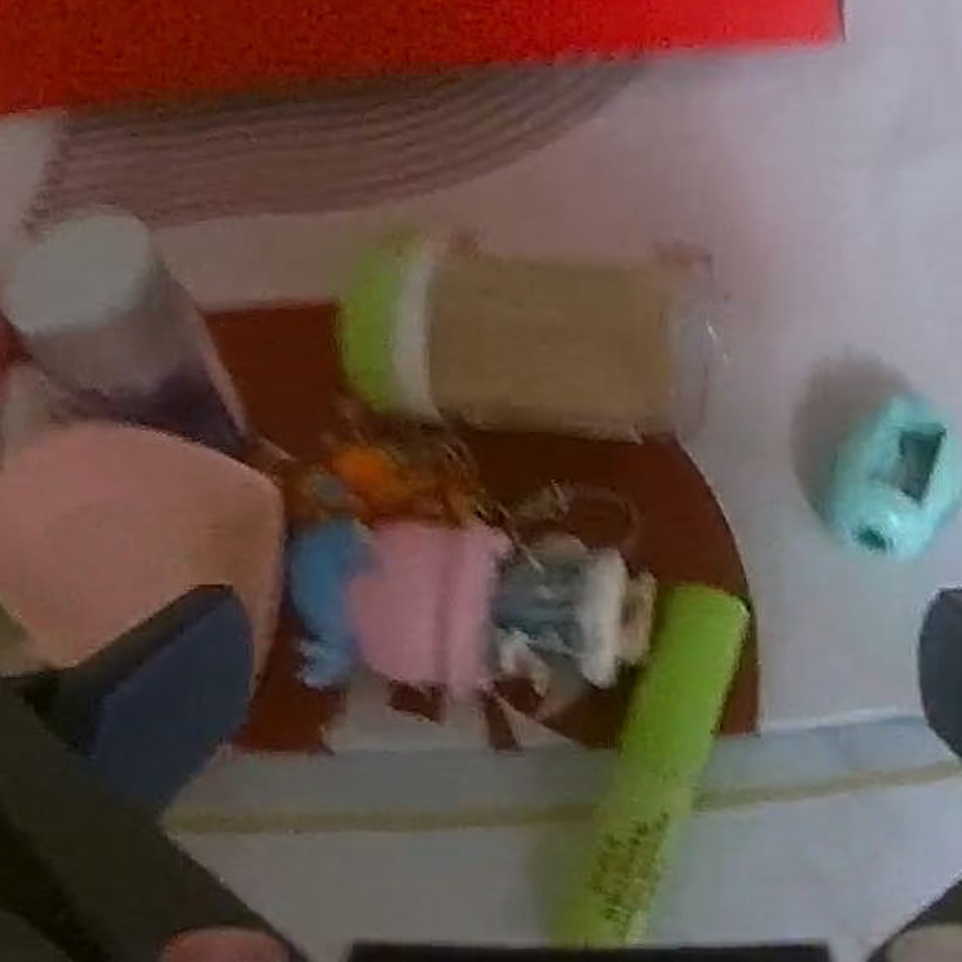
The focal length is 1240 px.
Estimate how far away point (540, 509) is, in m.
0.279
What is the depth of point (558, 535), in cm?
27.4
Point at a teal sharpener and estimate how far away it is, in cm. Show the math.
Position in the image: (891, 467)
Edge pixels: (842, 440), (949, 518)
Size in the image = √((949 - 842)² + (518 - 440)²) = 132 px
Physical size ≈ 2.8 cm
Distance = focal length · physical size / size in the image = 1240 · 2.8 / 132 = 26.3 cm
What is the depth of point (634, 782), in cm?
22.2
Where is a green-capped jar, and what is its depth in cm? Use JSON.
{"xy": [533, 333], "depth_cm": 26.6}
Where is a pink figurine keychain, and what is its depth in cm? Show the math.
Position in the image: (454, 598)
Edge pixels: (412, 688), (434, 526)
Size in the image = √((434 - 412)² + (688 - 526)²) = 163 px
Physical size ≈ 3.3 cm
Distance = focal length · physical size / size in the image = 1240 · 3.3 / 163 = 25.1 cm
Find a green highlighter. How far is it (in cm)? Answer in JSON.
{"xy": [658, 757], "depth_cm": 22.4}
